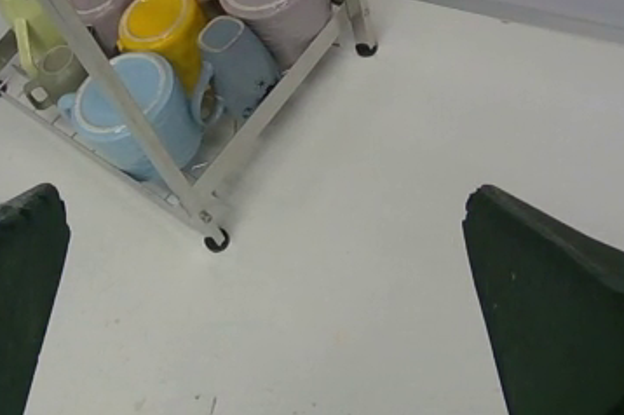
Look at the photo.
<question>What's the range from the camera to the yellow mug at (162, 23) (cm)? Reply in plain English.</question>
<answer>It's about 65.0 centimeters away.</answer>
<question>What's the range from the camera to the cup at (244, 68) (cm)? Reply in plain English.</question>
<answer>It's about 62.0 centimeters away.</answer>
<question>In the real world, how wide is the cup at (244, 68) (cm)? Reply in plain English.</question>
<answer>Probably around 5.8 centimeters.</answer>
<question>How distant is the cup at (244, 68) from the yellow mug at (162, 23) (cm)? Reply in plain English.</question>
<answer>It comes to 9.7 centimeters.</answer>
